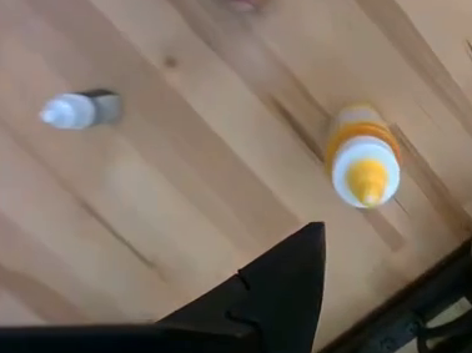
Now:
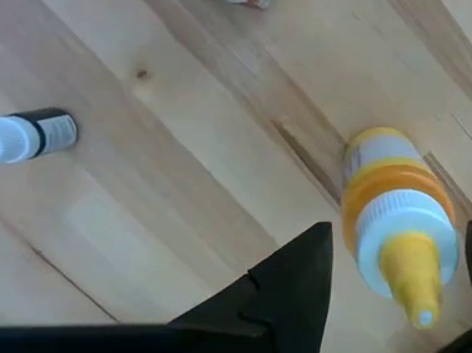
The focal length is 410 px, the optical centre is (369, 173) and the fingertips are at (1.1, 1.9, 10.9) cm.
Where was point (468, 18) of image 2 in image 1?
[422, 20]
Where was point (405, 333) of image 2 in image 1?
[380, 272]
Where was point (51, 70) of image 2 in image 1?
[101, 57]
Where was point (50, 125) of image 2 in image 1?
[103, 102]
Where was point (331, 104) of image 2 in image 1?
[318, 86]
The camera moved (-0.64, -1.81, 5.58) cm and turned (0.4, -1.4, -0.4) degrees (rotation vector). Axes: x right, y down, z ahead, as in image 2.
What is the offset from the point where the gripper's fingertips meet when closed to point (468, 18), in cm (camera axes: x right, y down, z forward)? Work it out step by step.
In image 1: (422, 20)
Lens distortion: small
Without the rotation = (422, 20) rotated by (-0.4, 1.4, 0.4) degrees = (433, 23)
Shift in x = 433 - 468 = -35 px
Pixels from centre = 433 - 369 = 64 px
Depth = (focal length * move right - pixels from centre * move ahead) / shift = (410 * (-0.64) - 64 * 5.58) / (-35) = (-262.4 - 357.12) / (-35) = -619.52 / (-35) = 17.7 cm
Right of the camera = (x - centre x) * depth / focal length = (468 - 369) * 17.7 / 410 = 4.3 cm
Down from the camera = (y - centre y) * depth / focal length = (18 - 173) * 17.7 / 410 = -6.7 cm
Offset = (right, down, depth) - fingertips = (4.3, -6.7, 17.7) - (1.1, 1.9, 10.9) = (3.2, -8.6, 6.8) cm
Would the fingertips close on that exact spot? no
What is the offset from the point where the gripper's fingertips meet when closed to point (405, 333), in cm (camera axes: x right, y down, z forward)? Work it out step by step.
In image 1: (380, 272)
Lens distortion: small
Without the rotation = (380, 272) rotated by (-0.4, 1.4, 0.4) degrees = (389, 275)
Shift in y = 275 - 333 = -58 px
Pixels from centre = 275 - 173 = 102 px
Depth = (focal length * move down - pixels from centre * move ahead) / shift = (410 * (-1.81) - 102 * 5.58) / (-58) = (-742.1 - 569.16) / (-58) = -1311.26 / (-58) = 22.6 cm
Right of the camera = (x - centre x) * depth / focal length = (405 - 369) * 22.6 / 410 = 2.0 cm
Down from the camera = (y - centre y) * depth / focal length = (333 - 173) * 22.6 / 410 = 8.8 cm
Offset = (right, down, depth) - fingertips = (2.0, 8.8, 22.6) - (1.1, 1.9, 10.9) = (0.9, 6.9, 11.7) cm
Would the fingertips close on that exact spot? no
